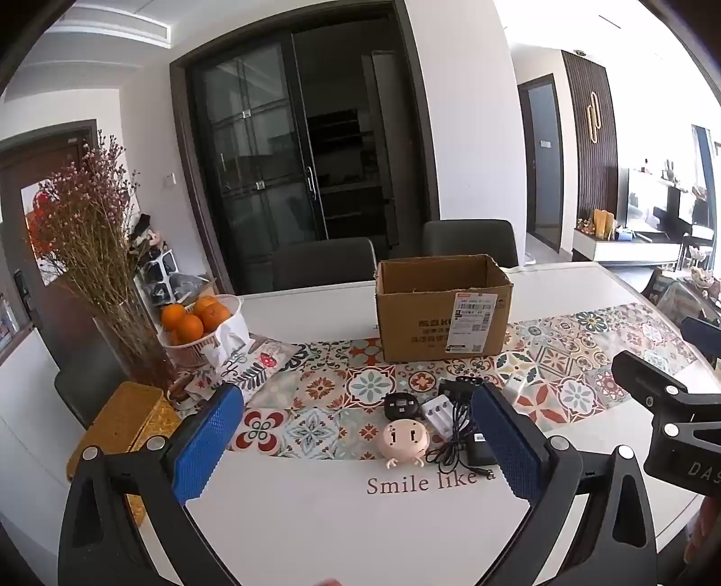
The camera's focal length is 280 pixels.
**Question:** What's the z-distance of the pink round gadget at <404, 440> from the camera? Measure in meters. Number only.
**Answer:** 0.34

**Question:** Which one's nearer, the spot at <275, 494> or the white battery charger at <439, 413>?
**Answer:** spot at <275, 494>

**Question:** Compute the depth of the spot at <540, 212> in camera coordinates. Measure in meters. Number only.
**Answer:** 3.15

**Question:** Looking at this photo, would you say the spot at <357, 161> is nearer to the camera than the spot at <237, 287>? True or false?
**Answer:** True.

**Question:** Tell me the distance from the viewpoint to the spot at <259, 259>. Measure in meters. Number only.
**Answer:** 1.88

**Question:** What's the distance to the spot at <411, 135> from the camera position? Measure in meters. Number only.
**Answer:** 1.48

